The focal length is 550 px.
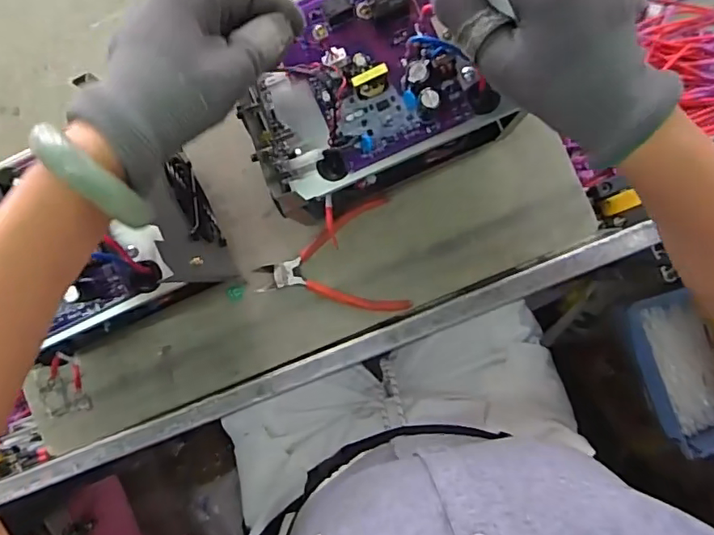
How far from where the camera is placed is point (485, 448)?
1.138 ft

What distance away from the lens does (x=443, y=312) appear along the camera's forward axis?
532 millimetres

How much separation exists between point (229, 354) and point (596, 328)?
0.65 m

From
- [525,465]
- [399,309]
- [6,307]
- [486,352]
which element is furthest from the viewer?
[486,352]

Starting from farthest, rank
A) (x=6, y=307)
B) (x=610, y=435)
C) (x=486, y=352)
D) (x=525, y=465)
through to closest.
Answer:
(x=610, y=435) > (x=486, y=352) > (x=525, y=465) > (x=6, y=307)

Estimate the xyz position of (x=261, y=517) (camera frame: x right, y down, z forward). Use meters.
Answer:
(-0.105, 0.275, 0.597)

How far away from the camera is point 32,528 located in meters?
0.80

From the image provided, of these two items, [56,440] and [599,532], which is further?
[56,440]

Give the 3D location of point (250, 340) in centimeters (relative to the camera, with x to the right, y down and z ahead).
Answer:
(-10.9, 7.4, 55.2)

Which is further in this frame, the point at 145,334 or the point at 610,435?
the point at 610,435

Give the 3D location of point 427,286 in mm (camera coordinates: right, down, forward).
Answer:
(69, 19, 549)

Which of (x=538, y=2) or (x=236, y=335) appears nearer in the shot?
(x=538, y=2)

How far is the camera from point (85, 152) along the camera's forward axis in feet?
0.83

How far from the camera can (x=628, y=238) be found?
0.52 m

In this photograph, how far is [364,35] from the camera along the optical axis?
0.41 m

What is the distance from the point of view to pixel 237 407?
21.37 inches

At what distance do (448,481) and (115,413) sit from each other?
15.12 inches

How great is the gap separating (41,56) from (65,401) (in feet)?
1.20

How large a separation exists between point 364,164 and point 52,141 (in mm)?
216

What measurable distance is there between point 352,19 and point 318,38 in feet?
0.10

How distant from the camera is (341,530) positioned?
0.994ft

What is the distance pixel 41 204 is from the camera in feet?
0.84

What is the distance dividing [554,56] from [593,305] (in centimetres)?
69.0
